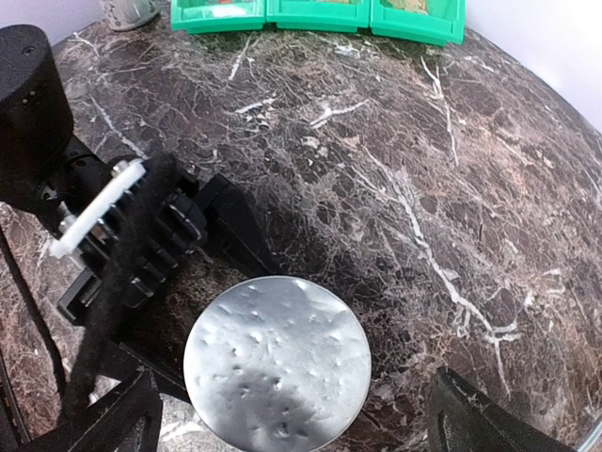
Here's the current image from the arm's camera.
- So how far away from us is point (215, 363) in this picture?
A: 7.2 centimeters B: 12.9 centimeters
- B
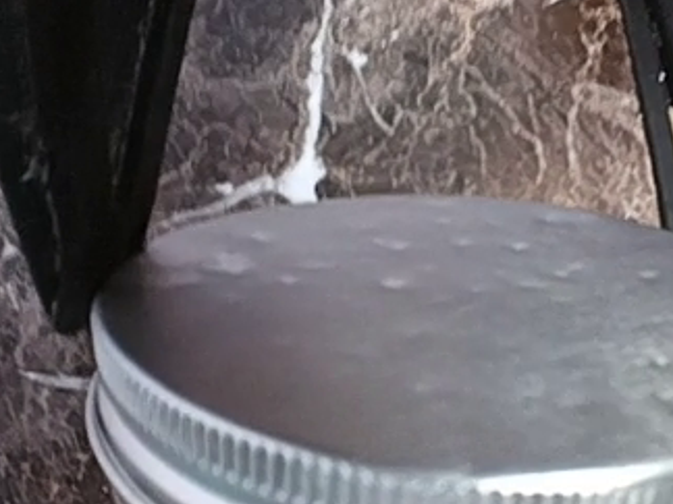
- So how far away from us is point (248, 148) in this picture?
A: 13.5 centimeters B: 22.4 centimeters
- B
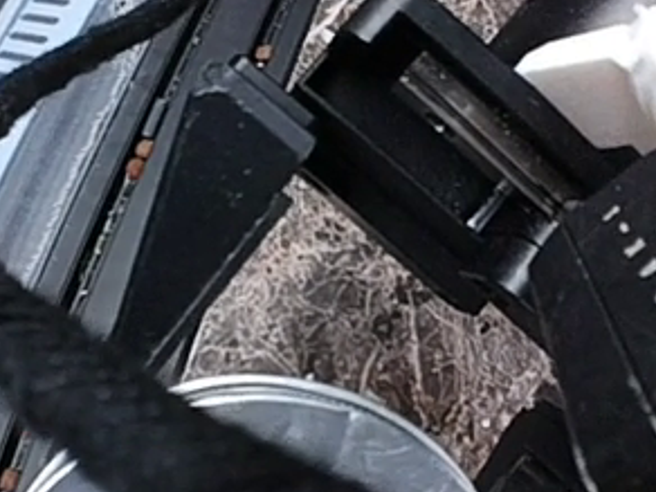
- So how far away from us is point (324, 448) in this picture?
A: 16.8 centimeters B: 26.8 centimeters C: 10.5 centimeters
- C
